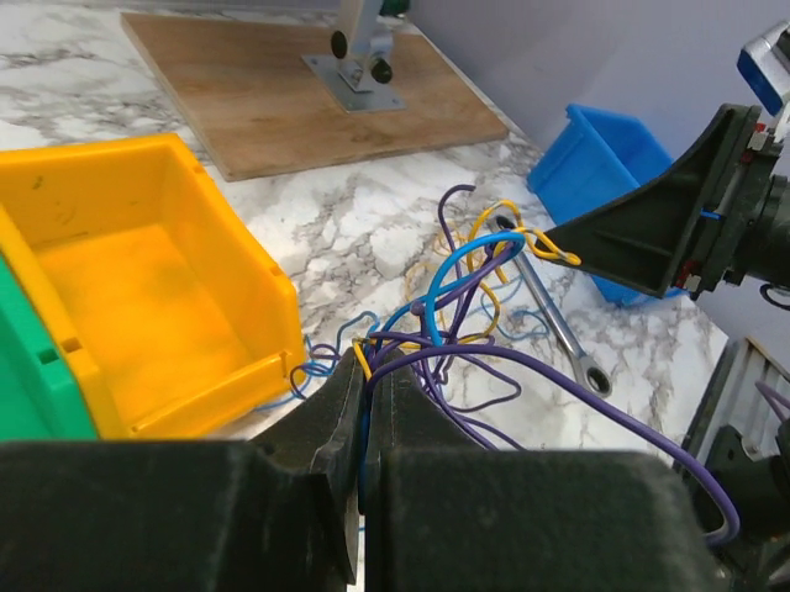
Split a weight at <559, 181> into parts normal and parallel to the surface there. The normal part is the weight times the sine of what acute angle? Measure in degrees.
5 degrees
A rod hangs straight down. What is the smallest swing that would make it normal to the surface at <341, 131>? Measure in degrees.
2 degrees
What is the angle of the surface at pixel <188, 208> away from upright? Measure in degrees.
2 degrees
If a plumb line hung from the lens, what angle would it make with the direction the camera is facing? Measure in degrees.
44 degrees
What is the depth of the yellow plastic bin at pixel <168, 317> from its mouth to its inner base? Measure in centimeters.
7.7 cm
